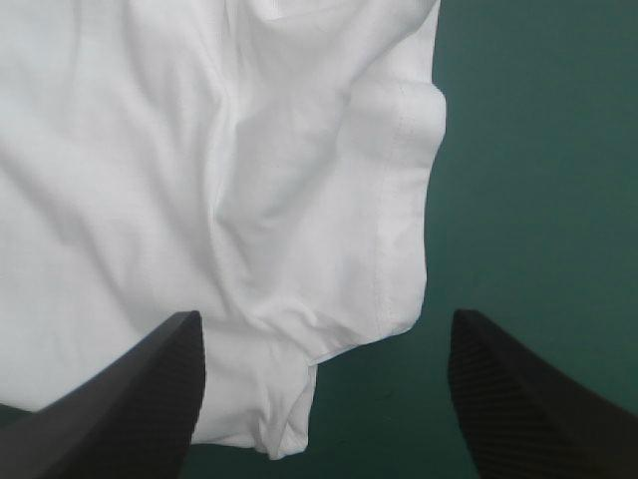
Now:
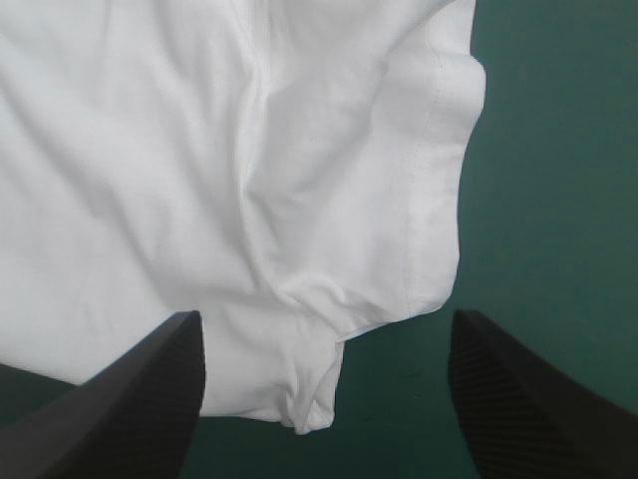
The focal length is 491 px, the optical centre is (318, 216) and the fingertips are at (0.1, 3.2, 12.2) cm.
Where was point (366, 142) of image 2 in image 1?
[333, 167]
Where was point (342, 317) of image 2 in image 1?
[314, 341]
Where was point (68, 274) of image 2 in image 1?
[36, 302]
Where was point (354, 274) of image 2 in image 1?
[324, 298]
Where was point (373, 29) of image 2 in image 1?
[335, 61]
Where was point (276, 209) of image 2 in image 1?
[246, 234]
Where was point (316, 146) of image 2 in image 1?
[283, 173]
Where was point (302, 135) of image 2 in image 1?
[269, 162]
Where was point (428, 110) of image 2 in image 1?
[392, 136]
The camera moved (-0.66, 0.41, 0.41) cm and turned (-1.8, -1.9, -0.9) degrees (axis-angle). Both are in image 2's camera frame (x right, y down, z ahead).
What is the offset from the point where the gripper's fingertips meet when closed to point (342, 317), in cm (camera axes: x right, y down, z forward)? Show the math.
Same point in image 1: (314, 341)
Lens distortion: small
Without the rotation = (314, 341) rotated by (1.8, 1.9, 0.9) degrees = (328, 325)
Disparity in x = 328 - 342 = -14 px
Pixels from centre = 328 - 318 = 10 px
Depth = (focal length * move right - pixels from centre * move ahead) / disparity = (491 * (-0.66) - 10 * 0.41) / (-14) = (-324.06 - 4.1) / (-14) = -328.16 / (-14) = 23.4 cm
Right of the camera = (x - centre x) * depth / focal length = (342 - 318) * 23.4 / 491 = 1.1 cm
Down from the camera = (y - centre y) * depth / focal length = (317 - 216) * 23.4 / 491 = 4.8 cm
Offset = (right, down, depth) - fingertips = (1.1, 4.8, 23.4) - (0.1, 3.2, 12.2) = (1.0, 1.6, 11.2) cm
If I closed now, would that point be between the fingertips? no
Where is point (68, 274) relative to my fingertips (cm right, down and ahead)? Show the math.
Same point in image 1: (36, 302)
Lens distortion: small, but the point shifts too little to triangulate reliably
Estimated depth: about 24.2 cm
Right of the camera = (x - centre x) * depth / focal length = (68 - 318) * 24.2 / 491 = -12.3 cm
Down from the camera = (y - centre y) * depth / focal length = (274 - 216) * 24.2 / 491 = 2.9 cm
Offset = (right, down, depth) - fingertips = (-12.3, 2.9, 24.2) - (0.1, 3.2, 12.2) = (-12.4, -0.3, 12.0) cm
If I closed now, would that point be between the fingertips? no
